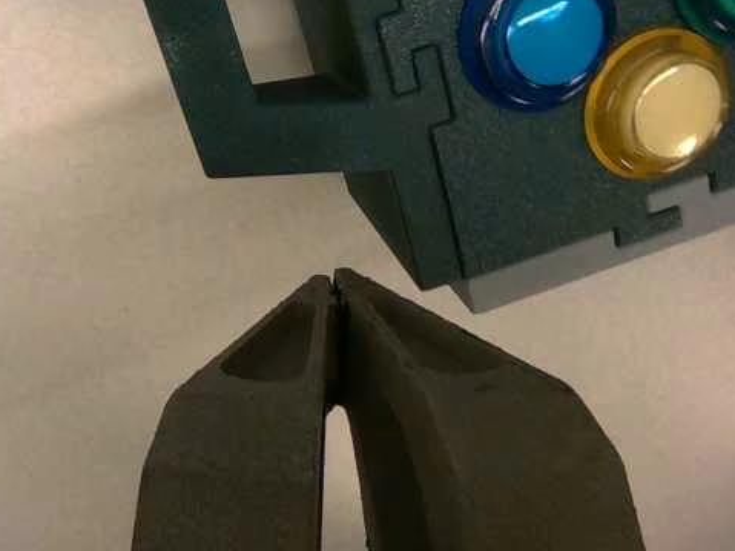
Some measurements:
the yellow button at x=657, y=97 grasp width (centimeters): 3.0
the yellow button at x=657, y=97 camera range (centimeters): 14.1
